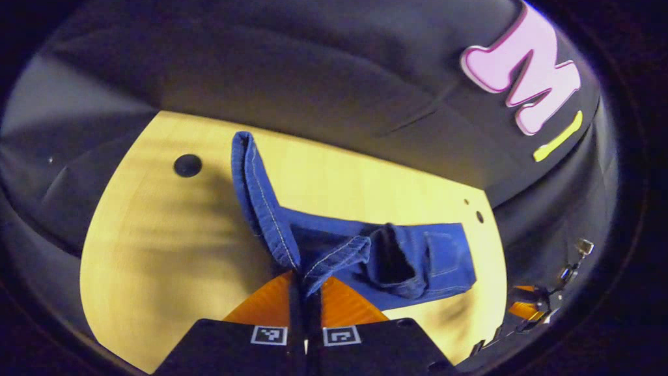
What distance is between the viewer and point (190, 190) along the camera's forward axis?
0.283 meters

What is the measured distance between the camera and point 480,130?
33.3 cm

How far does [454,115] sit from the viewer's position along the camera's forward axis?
30.3cm

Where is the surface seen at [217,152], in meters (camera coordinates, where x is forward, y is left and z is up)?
(0.340, 0.216, 0.075)

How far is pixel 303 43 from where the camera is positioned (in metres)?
0.190

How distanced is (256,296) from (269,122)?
1.088ft

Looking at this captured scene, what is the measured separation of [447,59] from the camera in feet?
0.645

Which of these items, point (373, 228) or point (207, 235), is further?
point (373, 228)

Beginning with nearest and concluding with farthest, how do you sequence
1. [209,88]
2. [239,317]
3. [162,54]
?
[239,317]
[162,54]
[209,88]

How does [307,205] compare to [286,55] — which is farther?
[307,205]

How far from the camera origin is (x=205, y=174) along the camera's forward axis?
310 millimetres

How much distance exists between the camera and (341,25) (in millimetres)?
166

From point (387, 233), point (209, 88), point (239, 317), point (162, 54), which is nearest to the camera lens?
point (239, 317)

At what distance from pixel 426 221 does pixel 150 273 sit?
568 mm

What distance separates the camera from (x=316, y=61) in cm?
21.9

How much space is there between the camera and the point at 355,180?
44.3cm

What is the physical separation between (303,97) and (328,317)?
307 mm

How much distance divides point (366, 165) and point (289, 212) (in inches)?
9.17

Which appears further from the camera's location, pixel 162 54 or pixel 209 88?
pixel 209 88

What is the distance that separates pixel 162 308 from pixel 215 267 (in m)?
0.122

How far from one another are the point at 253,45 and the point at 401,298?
0.492 meters

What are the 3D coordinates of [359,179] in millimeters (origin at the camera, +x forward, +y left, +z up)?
(449, -55, 20)

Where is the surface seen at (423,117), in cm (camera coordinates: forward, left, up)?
(31.8, -15.8, 13.3)
